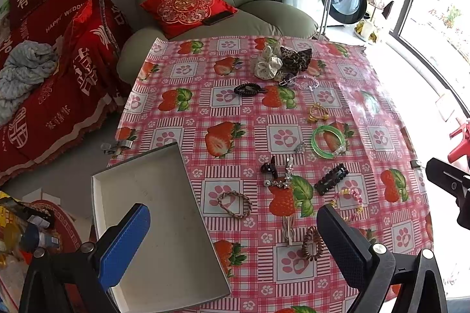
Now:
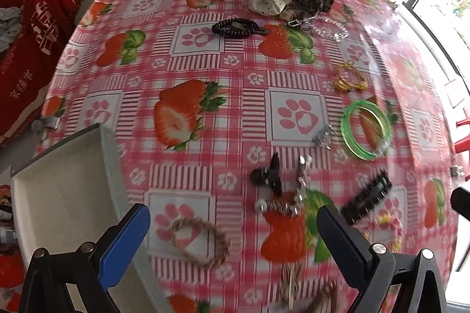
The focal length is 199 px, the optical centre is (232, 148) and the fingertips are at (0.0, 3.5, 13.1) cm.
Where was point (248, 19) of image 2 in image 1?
[255, 83]
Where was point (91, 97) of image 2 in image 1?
[160, 130]
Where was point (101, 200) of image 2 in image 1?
[173, 187]
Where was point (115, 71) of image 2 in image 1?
[175, 115]
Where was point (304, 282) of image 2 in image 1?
[297, 229]
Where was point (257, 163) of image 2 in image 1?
[263, 162]
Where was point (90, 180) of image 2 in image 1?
[165, 176]
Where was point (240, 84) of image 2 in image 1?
[252, 123]
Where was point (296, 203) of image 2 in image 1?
[286, 181]
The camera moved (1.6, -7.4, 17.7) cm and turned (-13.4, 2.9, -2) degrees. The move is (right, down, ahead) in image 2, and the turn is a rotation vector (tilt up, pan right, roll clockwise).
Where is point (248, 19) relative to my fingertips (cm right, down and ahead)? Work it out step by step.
Match in image 1: (255, 83)
Lens distortion: too large to triangulate
Estimated depth ≈ 24.7 cm
Right of the camera ≈ 2.4 cm
Down from the camera ≈ -18.8 cm
Offset = (right, down, depth) − fingertips = (2.4, -18.8, 24.7) − (0.0, 3.5, 13.1) = (2.4, -22.3, 11.6) cm
Would the fingertips close on that exact spot? no
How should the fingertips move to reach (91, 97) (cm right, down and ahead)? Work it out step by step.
Match in image 1: (160, 130)
Lens distortion: too large to triangulate
Estimated depth ≈ 22.5 cm
Right of the camera ≈ -20.0 cm
Down from the camera ≈ -7.1 cm
Offset = (right, down, depth) − fingertips = (-20.0, -7.1, 22.5) − (0.0, 3.5, 13.1) = (-20.0, -10.6, 9.4) cm
Would the fingertips close on that exact spot? no
